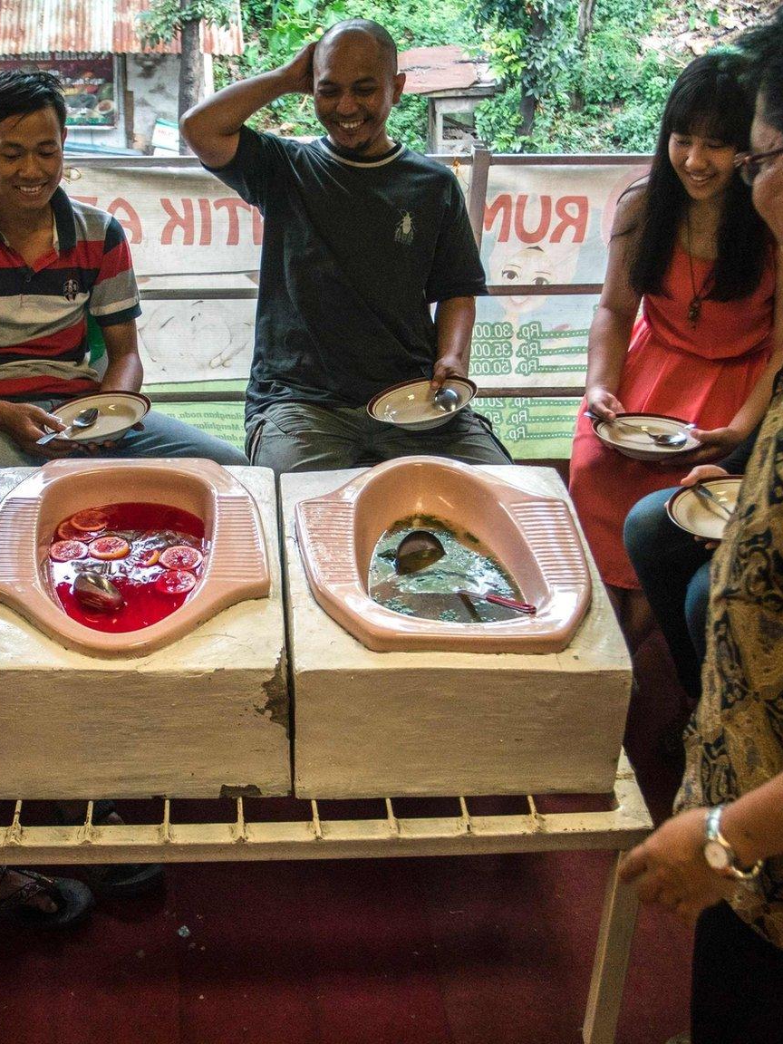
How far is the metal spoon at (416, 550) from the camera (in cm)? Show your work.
Edge pixels: (395, 552), (445, 552)
Actual size across the line of sight ≈ 9.6 cm
Apparent size = 445 − 395 = 50 px
Focal length ≈ 1220 px
Depth = focal length × actual size ÷ apparent size = 1220 × 9.6 ÷ 50 = 234.2 cm
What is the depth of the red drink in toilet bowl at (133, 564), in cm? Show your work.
Edge pixels: (46, 567), (203, 567)
Actual size across the line of sight ≈ 29.0 cm
Apparent size = 203 − 46 = 157 px
Depth = focal length × actual size ÷ apparent size = 1220 × 29.0 ÷ 157 = 225.4 cm
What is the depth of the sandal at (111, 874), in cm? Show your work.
Edge pixels: (62, 869), (164, 869)
Actual size across the line of sight ≈ 21.6 cm
Apparent size = 164 − 62 = 102 px
Depth = focal length × actual size ÷ apparent size = 1220 × 21.6 ÷ 102 = 258.4 cm
